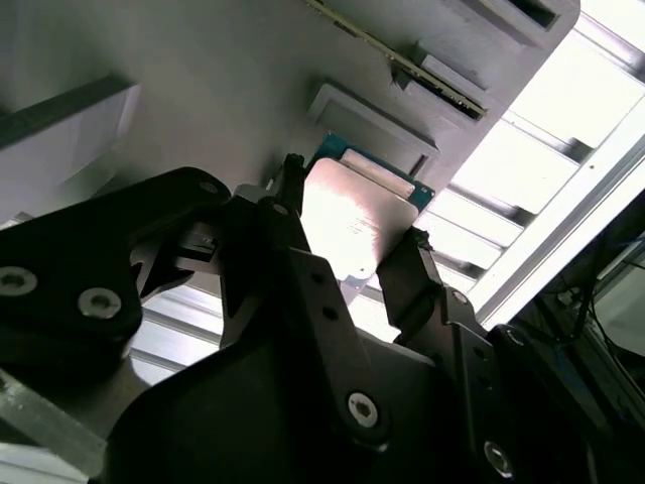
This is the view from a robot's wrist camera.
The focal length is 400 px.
Query: Pick the farther one: the cpu at x=353, y=216 or the point at x=629, y=65.
Result: the point at x=629, y=65
Query: please estimate depth for the point at x=388, y=418
Result: 6.3 centimetres
Query: What depth does the camera see the point at x=541, y=197 at?
Result: 20.0 centimetres
Query: If you stretched a string from the cpu at x=353, y=216 straight to the point at x=541, y=197, how long would it be?
Result: 11.5 centimetres
Query: please estimate depth for the point at x=506, y=80
Result: 16.4 centimetres
Query: How far is it from the point at x=629, y=65 over to the point at x=511, y=43?
Result: 5.5 centimetres
Query: Distance of the point at x=511, y=43 from the lens?
Result: 15.6 centimetres
Query: How far off is the point at x=382, y=373 from the point at x=506, y=80?
Result: 14.2 centimetres
